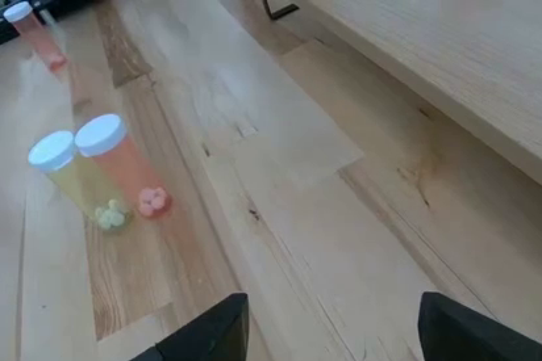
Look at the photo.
Input: Gripper needs clearance from the pink bottle @ (105, 145). Right or left?
a: right
b: left
Output: a
Input: From the camera's perspective, does the hand sit right or left of the yellowish bottle @ (76, 176)?
a: right
b: left
Output: a
Input: Would the gripper's fingertips pass the yellowish bottle @ (76, 176) on a forward move of 32 cm?
a: No
b: Yes
Output: b
